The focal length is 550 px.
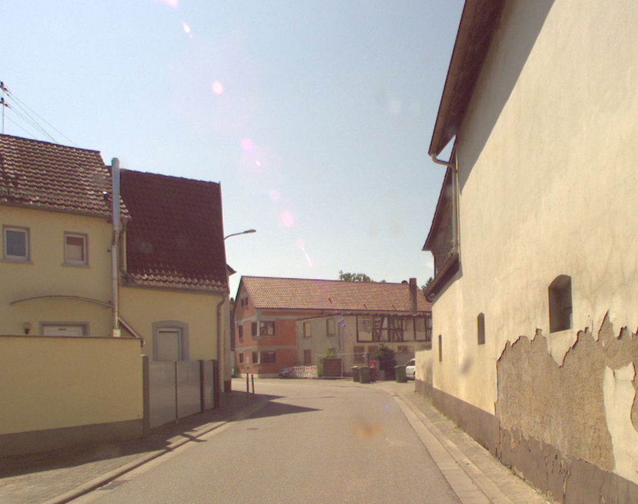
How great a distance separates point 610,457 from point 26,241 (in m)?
19.8

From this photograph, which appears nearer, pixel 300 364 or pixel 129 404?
pixel 129 404

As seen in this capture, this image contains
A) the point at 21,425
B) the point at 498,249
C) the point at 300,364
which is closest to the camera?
the point at 498,249

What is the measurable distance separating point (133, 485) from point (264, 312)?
4864 centimetres

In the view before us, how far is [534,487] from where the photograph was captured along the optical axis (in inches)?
216

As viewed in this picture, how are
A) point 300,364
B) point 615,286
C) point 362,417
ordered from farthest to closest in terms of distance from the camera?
point 300,364
point 362,417
point 615,286

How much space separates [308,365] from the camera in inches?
1903

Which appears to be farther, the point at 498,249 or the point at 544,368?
the point at 498,249

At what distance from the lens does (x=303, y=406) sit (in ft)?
57.3

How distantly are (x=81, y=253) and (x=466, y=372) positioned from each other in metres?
12.1

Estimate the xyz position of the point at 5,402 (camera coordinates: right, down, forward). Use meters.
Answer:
(-5.36, 2.59, 9.59)

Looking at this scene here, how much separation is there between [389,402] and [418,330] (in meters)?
35.1

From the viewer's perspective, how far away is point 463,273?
10.3m

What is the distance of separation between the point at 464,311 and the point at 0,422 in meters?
8.34

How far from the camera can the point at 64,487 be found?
6975 mm

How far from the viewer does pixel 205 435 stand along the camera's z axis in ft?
38.9

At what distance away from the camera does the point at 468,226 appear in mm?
9708

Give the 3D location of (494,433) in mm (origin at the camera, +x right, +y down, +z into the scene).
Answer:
(2526, 2542, 7430)

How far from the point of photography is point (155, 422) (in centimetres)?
1267

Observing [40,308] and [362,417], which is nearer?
[362,417]

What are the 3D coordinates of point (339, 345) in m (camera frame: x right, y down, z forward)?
(1.84, 7.87, 45.72)

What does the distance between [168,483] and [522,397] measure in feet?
15.5

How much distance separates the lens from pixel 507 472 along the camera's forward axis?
635 centimetres
